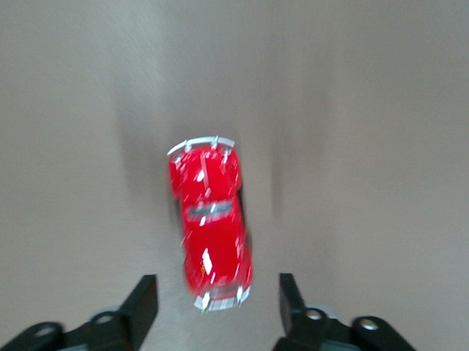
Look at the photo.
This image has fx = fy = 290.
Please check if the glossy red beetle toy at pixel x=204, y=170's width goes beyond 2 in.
No.
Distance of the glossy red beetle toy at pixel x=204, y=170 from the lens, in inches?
Approximately 6.7 in.
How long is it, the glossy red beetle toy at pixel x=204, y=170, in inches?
Approximately 4.5 in.
